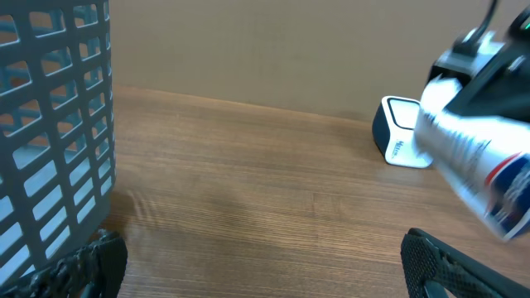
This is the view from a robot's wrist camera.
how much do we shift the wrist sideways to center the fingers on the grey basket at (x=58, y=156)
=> Roughly 146 mm left.
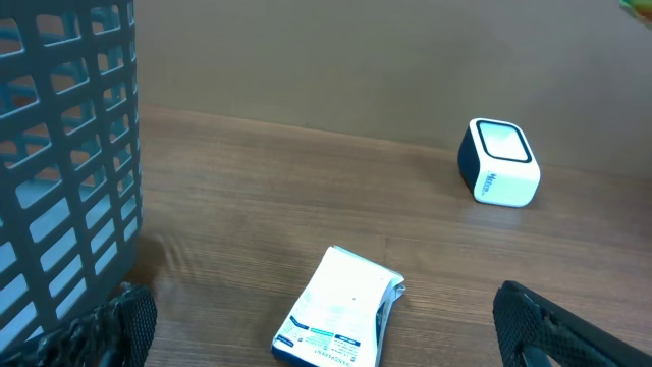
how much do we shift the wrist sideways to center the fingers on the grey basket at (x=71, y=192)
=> Roughly 146 mm left.
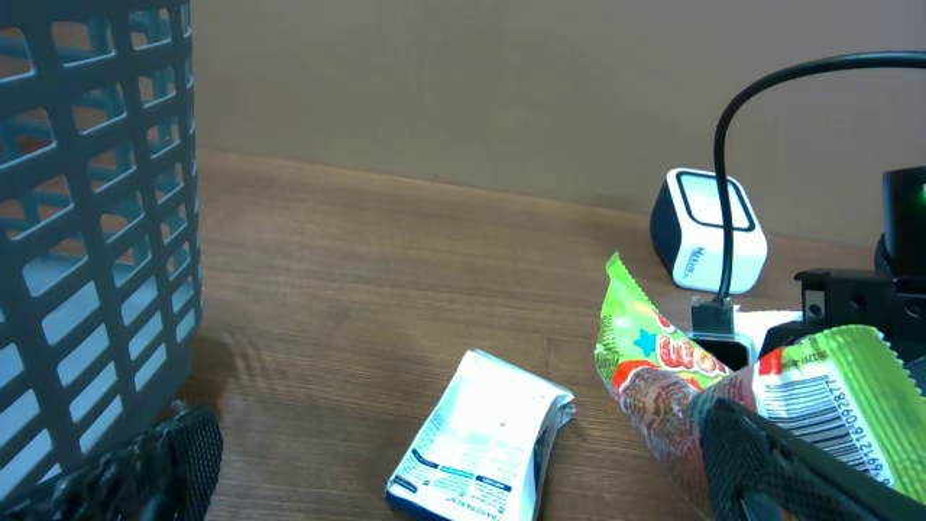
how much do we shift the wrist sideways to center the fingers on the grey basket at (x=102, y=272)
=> Roughly 146 mm left.
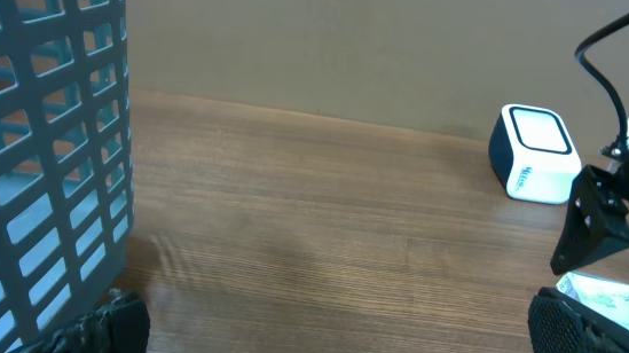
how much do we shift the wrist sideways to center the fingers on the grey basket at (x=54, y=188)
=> Roughly 146 mm left.
